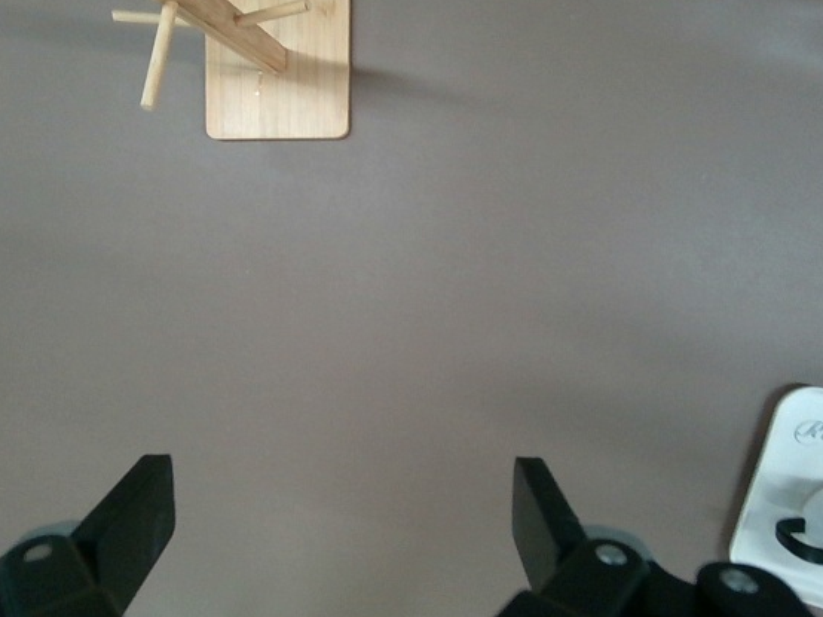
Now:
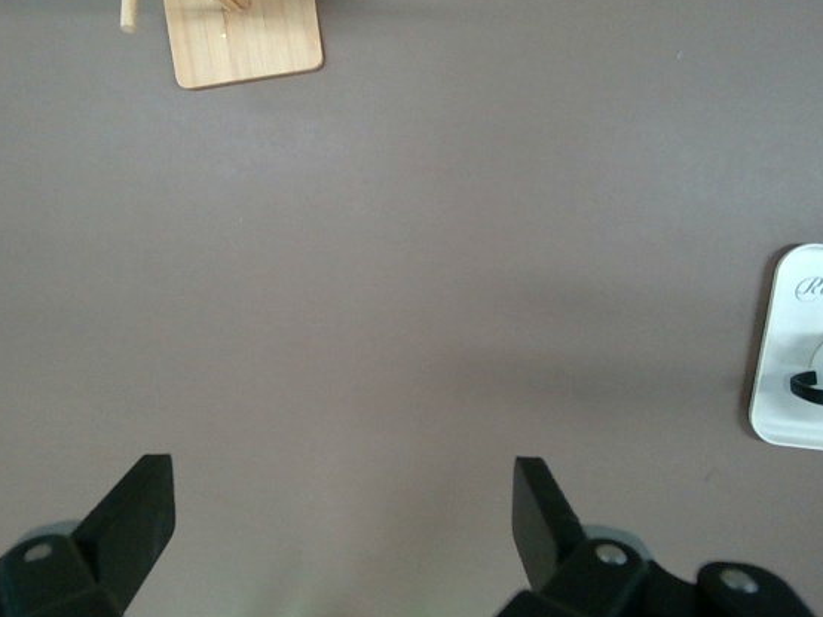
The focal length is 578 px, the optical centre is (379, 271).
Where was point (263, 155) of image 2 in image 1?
[278, 212]
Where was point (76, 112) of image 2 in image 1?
[109, 145]
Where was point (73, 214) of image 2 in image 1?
[91, 241]
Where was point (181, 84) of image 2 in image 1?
[210, 133]
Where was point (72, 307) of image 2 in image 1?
[76, 327]
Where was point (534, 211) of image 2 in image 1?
[535, 308]
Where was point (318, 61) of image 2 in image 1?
[344, 130]
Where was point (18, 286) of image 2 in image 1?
[30, 299]
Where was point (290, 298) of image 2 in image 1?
[283, 354]
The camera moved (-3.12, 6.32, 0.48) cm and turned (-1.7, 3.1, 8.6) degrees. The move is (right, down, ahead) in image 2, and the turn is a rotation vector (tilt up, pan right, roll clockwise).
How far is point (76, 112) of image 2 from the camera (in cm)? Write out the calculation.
Same point in image 1: (109, 145)
Lens distortion: small
With the camera's turn undone = (109, 145) rotated by (1.7, -3.1, -8.6) degrees = (50, 169)
Parallax in y = 169 − 112 = 57 px
Pixels from centre = 169 − 271 = -102 px
Depth = (focal length × move down − pixels from centre × move ahead) ÷ parallax = (578 × 6.32 − (-102) × 0.48) ÷ 57 = (3652.96 − (-48.96)) ÷ 57 = 3701.92 ÷ 57 = 64.9 cm
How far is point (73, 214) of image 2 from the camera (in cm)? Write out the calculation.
Same point in image 1: (91, 241)
Lens distortion: small
With the camera's turn undone = (91, 241) rotated by (1.7, -3.1, -8.6) degrees = (48, 270)
Parallax in y = 270 − 214 = 56 px
Pixels from centre = 270 − 271 = -1 px
Depth = (focal length × move down − pixels from centre × move ahead) ÷ parallax = (578 × 6.32 − (-1) × 0.48) ÷ 56 = (3652.96 − (-0.48)) ÷ 56 = 3653.44 ÷ 56 = 65.2 cm
